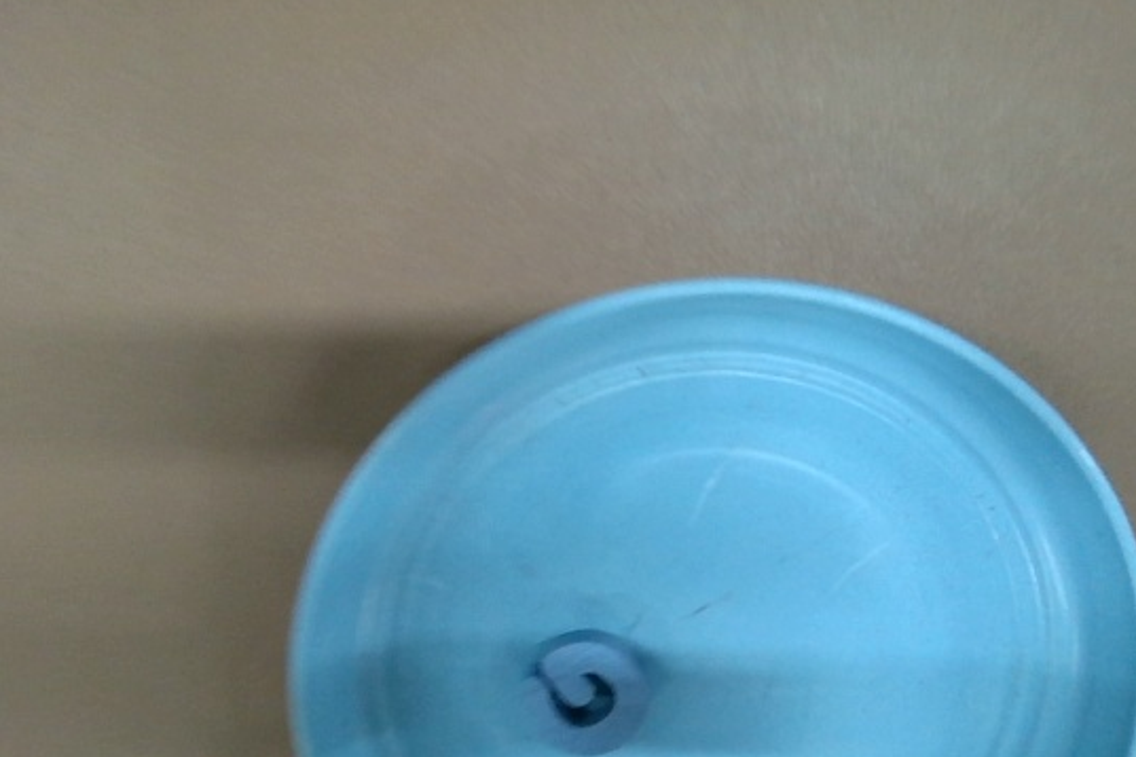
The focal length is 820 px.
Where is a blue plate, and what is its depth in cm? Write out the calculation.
Pixel: (944, 614)
Edge pixels: (297, 746), (1129, 522)
Apparent size = √((1129 - 297)² + (746 - 522)²) = 862 px
True size ≈ 19.3 cm
Distance from the camera = focal length · true size / apparent size = 820 · 19.3 / 862 = 18.4 cm
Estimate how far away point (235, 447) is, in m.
0.200
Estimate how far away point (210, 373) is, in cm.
19.5
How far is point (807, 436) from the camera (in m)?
0.192
